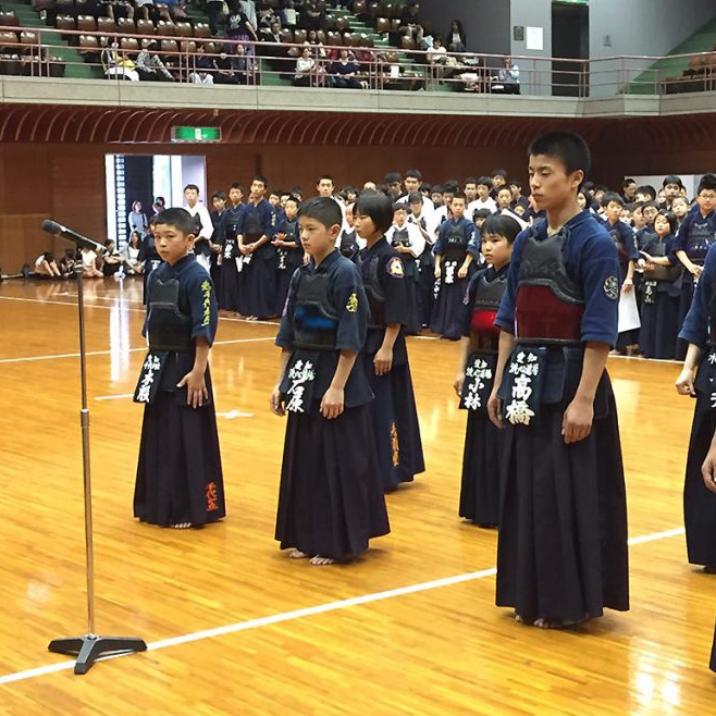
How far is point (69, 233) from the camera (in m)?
5.160
